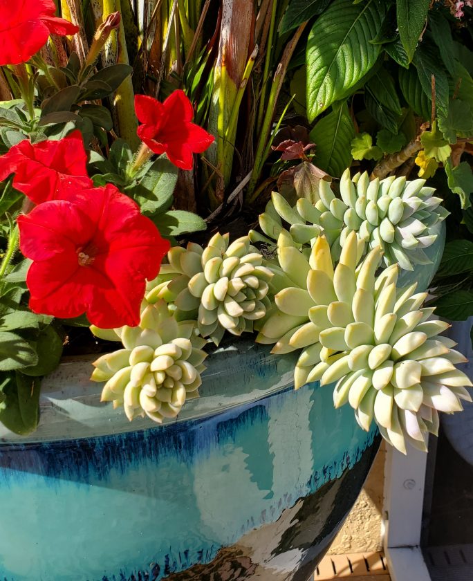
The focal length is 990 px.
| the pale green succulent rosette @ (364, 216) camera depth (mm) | 628 |
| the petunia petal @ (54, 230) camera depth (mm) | 518 |
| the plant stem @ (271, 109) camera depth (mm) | 717 |
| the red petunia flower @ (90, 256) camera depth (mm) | 537 |
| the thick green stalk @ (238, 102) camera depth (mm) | 701 |
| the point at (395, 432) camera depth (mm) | 540 |
